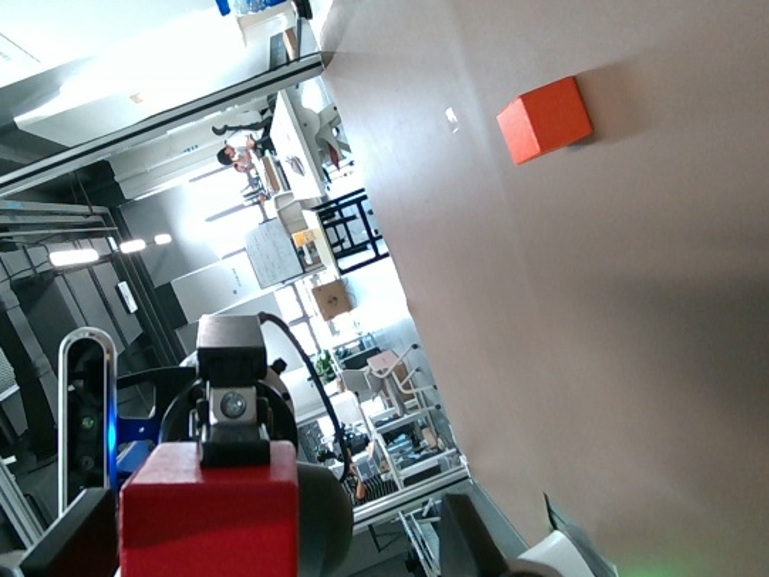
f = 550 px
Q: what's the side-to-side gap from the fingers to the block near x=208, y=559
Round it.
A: That's 2 centimeters left.
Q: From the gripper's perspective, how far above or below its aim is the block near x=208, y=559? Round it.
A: Moving 2 centimeters down aligns it.
